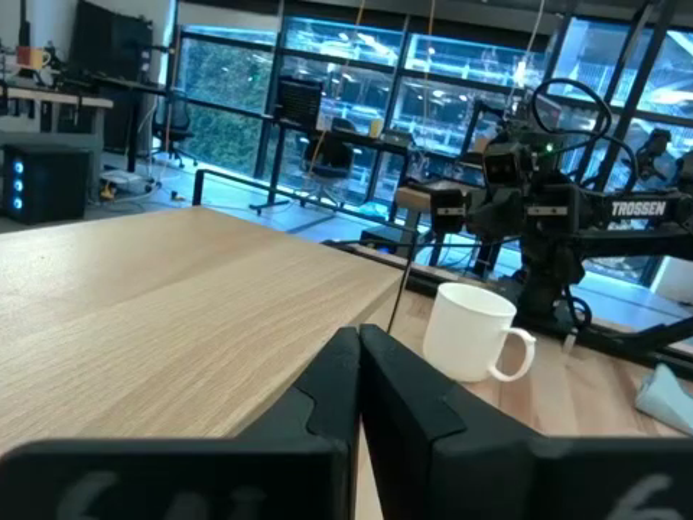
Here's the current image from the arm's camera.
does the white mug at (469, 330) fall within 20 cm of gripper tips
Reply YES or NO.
NO
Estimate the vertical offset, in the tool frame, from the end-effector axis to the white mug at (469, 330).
down 18.1 cm
